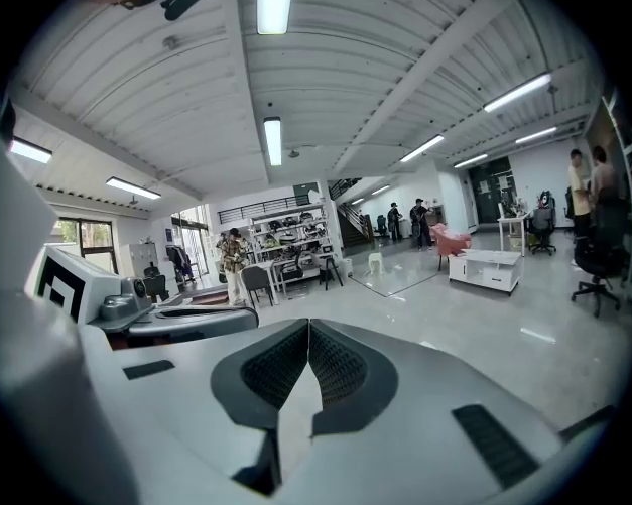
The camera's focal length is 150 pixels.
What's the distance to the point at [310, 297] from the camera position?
The camera is 2.82 m from the point at [310, 297].
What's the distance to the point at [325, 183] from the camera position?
The camera is 4.11 m from the point at [325, 183].
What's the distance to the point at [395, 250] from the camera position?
The camera is 4.85 m from the point at [395, 250].
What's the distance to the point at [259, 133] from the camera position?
The camera is 1.93 m from the point at [259, 133].
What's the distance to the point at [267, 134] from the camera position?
The camera is 1.61 m from the point at [267, 134].
